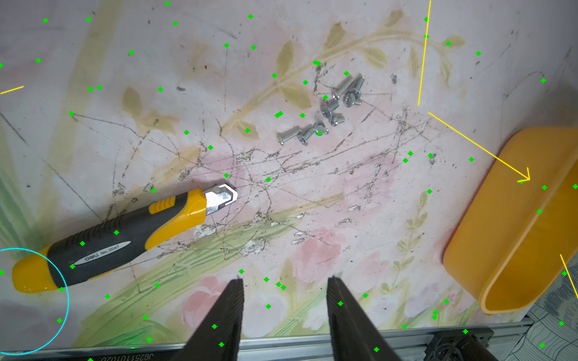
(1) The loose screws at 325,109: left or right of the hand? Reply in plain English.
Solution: Right, judging by the image.
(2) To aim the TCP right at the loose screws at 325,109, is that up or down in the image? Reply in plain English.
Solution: Shift up, then it points at the loose screws at 325,109.
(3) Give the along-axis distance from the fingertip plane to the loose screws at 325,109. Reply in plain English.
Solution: Estimated 12.6 centimetres.
